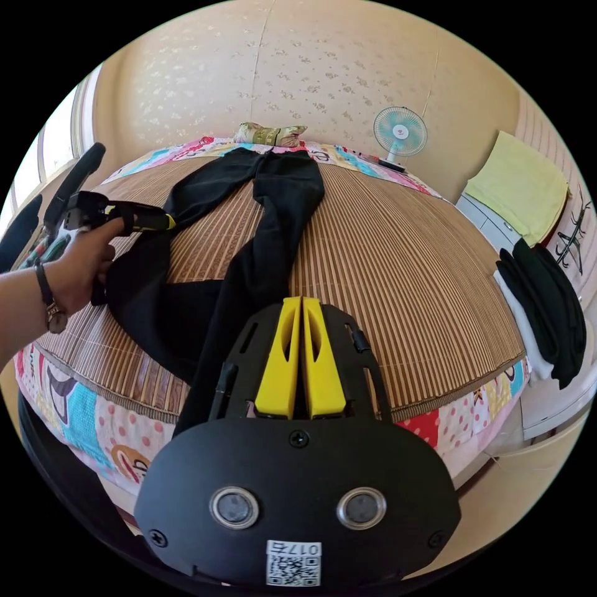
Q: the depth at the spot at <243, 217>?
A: 0.310 m.
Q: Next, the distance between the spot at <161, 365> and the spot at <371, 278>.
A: 0.291 m.
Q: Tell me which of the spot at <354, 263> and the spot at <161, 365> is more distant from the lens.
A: The spot at <354, 263>.
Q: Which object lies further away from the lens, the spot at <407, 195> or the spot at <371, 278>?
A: The spot at <407, 195>.
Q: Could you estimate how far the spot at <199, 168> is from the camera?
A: 0.495 m.
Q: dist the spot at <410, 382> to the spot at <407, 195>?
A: 0.804 m.
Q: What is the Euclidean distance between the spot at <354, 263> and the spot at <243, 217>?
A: 0.229 m.
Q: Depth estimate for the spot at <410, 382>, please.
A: 0.163 m.
